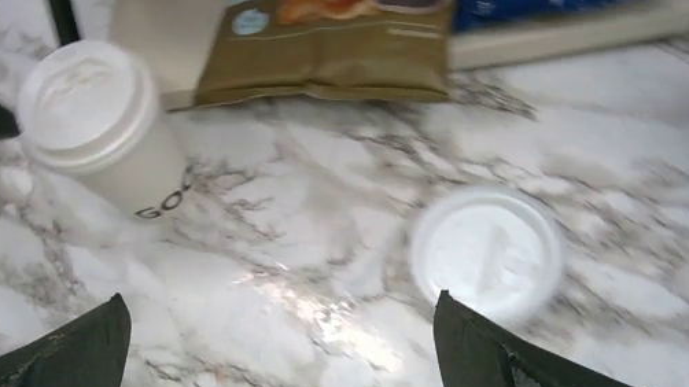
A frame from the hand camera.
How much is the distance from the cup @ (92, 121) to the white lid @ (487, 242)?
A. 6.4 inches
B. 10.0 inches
B. 10.0 inches
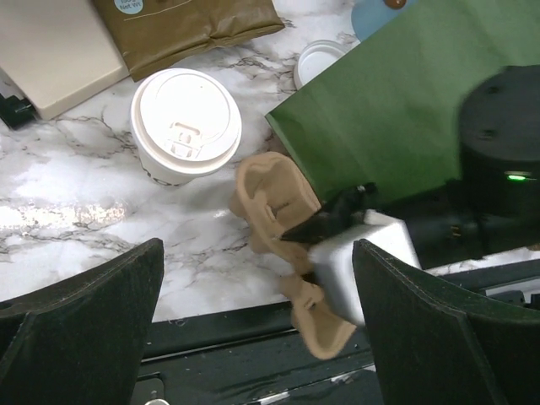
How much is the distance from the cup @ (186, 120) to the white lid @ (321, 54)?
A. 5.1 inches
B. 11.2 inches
B. 11.2 inches
